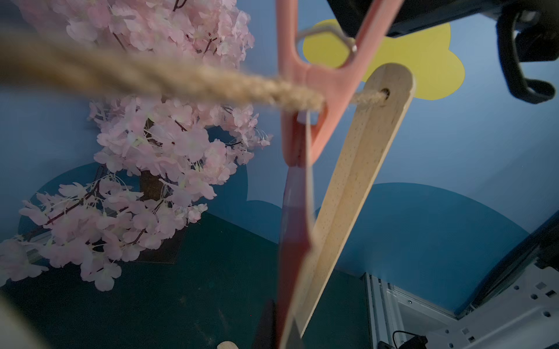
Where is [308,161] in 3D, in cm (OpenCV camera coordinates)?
(1.1, -0.7, 6.5)

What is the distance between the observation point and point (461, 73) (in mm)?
399

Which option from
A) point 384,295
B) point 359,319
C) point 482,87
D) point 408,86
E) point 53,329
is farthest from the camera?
point 384,295

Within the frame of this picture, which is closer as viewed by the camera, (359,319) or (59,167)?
(59,167)

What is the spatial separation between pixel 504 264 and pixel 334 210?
694 mm

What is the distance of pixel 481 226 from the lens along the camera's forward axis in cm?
49.8

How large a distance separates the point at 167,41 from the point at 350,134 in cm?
30.5

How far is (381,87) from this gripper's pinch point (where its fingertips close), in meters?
0.123

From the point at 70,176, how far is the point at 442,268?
37.04 inches

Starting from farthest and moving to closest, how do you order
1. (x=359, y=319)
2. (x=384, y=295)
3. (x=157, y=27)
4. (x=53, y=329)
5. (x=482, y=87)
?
(x=384, y=295), (x=359, y=319), (x=482, y=87), (x=53, y=329), (x=157, y=27)

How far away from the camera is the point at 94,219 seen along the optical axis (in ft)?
0.848

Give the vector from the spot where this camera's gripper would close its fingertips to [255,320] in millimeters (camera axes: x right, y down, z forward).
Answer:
(-45, 225, 332)

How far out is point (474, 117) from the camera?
422mm

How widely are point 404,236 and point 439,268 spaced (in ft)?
0.459

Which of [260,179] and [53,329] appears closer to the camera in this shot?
[53,329]

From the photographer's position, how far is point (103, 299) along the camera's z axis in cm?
38.2

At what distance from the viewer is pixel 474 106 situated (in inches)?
16.37

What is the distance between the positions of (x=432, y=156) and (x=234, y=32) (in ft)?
1.638

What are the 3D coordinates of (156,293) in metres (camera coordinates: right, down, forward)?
(-0.257, 0.216, 0.417)

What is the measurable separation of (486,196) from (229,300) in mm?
657

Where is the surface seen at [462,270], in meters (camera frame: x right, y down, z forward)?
(0.529, 0.224, 0.552)

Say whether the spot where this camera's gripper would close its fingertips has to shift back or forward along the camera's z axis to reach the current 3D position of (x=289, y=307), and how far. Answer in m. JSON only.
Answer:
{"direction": "back", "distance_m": 0.027}

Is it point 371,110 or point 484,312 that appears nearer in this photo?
point 371,110

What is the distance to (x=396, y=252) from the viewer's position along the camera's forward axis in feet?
1.900

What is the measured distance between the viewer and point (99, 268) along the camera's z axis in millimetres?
250

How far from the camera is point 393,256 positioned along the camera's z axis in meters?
0.586

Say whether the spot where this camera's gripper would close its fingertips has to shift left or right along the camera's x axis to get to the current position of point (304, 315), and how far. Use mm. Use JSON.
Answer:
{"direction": "right", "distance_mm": 30}
